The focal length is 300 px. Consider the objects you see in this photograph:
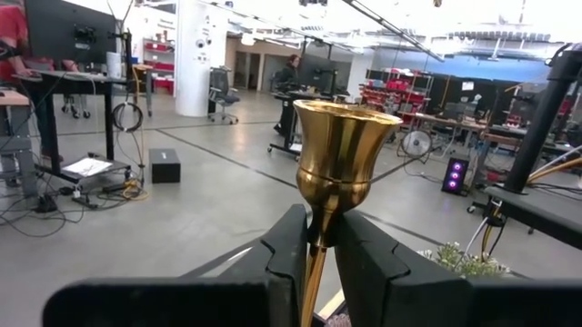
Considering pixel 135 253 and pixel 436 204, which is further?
pixel 436 204

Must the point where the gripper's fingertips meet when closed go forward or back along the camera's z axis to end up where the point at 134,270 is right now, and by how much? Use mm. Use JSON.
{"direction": "forward", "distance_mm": 1646}

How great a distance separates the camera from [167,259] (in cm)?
189.4

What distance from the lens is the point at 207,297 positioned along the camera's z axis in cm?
3.5

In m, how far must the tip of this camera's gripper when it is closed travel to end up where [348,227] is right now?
0.025

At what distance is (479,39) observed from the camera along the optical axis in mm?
5123

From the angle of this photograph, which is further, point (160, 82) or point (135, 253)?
point (160, 82)

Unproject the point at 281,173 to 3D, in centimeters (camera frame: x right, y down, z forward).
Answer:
(-15.2, 8.3, 369.0)

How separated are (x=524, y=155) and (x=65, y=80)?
2949 mm

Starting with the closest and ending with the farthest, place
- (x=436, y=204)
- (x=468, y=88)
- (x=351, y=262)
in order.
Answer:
(x=351, y=262) < (x=436, y=204) < (x=468, y=88)

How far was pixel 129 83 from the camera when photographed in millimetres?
2729

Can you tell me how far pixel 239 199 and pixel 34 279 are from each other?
5.166 ft

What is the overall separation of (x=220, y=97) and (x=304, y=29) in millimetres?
2169

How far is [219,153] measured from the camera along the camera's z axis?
4.104 m

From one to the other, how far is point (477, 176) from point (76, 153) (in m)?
4.780

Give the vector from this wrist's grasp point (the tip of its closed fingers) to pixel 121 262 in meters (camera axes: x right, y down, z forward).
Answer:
(-1.074, 0.578, 1.693)

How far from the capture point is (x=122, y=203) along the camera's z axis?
2.504m

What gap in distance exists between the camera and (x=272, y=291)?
36 millimetres

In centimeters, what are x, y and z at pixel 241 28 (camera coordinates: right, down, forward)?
(-107.7, -284.7, 604.6)

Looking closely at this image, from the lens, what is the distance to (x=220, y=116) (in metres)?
5.906

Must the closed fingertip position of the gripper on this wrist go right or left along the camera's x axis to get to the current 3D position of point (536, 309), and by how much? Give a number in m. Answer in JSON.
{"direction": "right", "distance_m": 0.020}

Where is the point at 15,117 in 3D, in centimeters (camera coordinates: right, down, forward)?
(-199.1, -35.0, 208.8)

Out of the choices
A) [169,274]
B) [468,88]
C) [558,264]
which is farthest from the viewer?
[468,88]

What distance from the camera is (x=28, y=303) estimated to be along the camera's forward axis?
1.451 m

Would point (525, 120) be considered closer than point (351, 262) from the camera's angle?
No

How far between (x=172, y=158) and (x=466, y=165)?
3563 millimetres

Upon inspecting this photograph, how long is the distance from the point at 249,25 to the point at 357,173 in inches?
262.26
